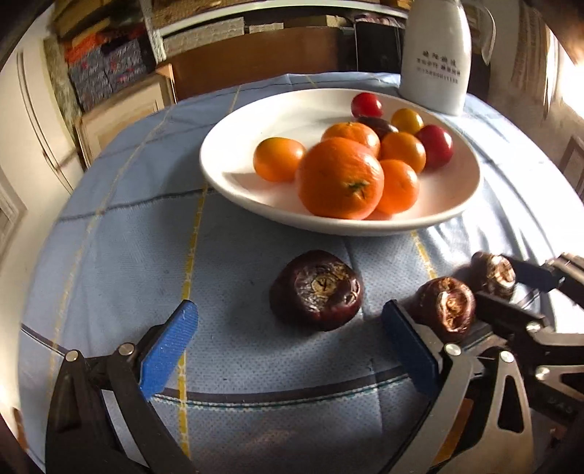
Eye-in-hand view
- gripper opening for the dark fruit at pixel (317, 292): 4.3 cm
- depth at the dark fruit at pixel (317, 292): 10.5 cm
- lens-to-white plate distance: 25.0 cm
